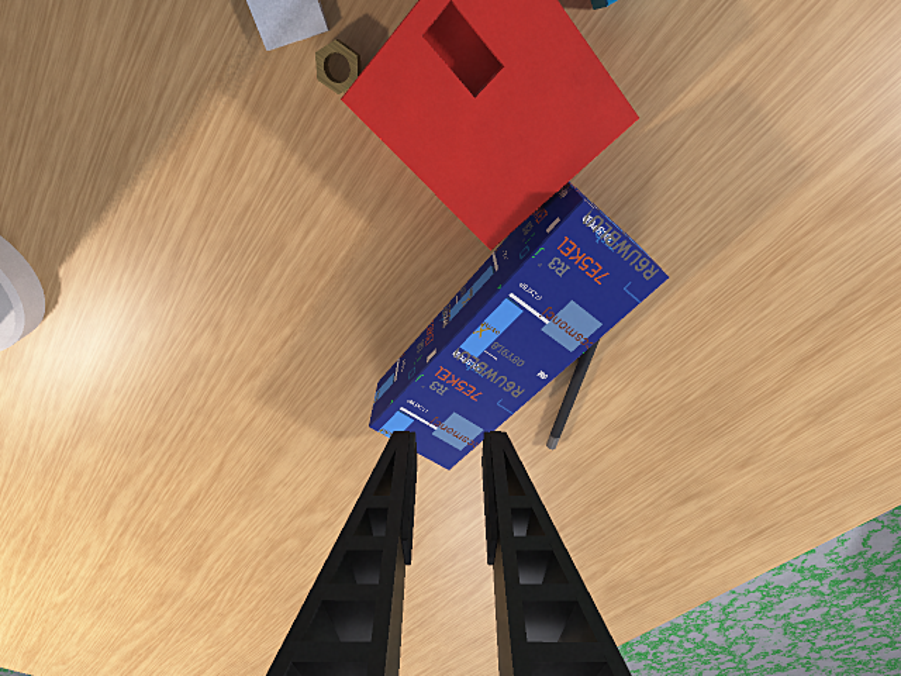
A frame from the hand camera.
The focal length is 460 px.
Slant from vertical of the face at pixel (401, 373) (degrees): 0
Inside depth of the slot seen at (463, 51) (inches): 0.5
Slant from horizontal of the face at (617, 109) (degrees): 0
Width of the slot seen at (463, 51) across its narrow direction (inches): 0.7
